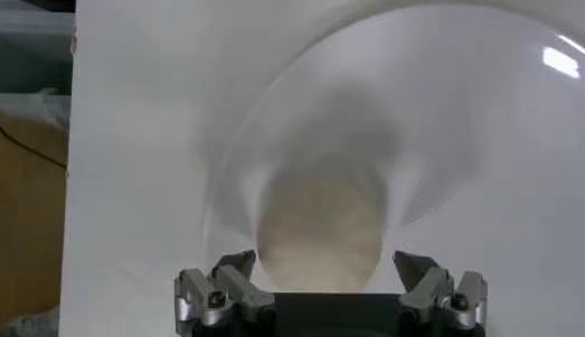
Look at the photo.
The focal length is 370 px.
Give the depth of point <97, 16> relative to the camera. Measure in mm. 263mm
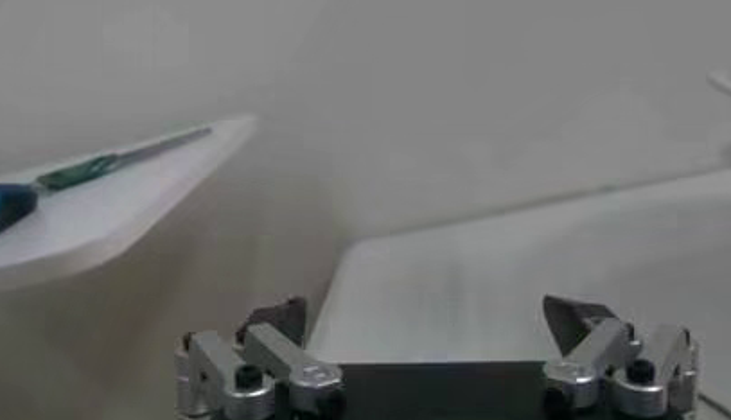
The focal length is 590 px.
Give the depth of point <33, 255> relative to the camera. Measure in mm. 370mm
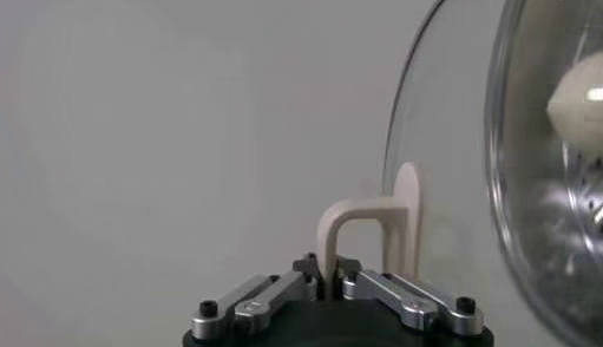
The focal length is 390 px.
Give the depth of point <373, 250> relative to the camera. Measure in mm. 554mm
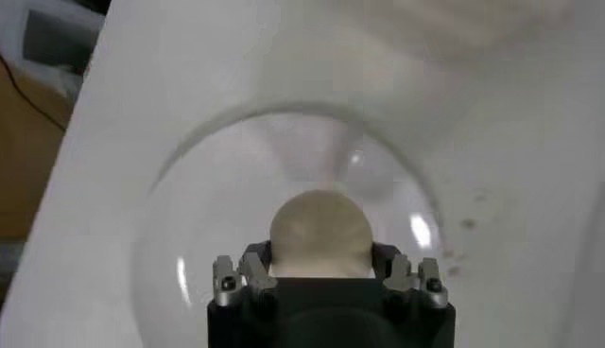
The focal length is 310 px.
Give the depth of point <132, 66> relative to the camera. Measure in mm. 323mm
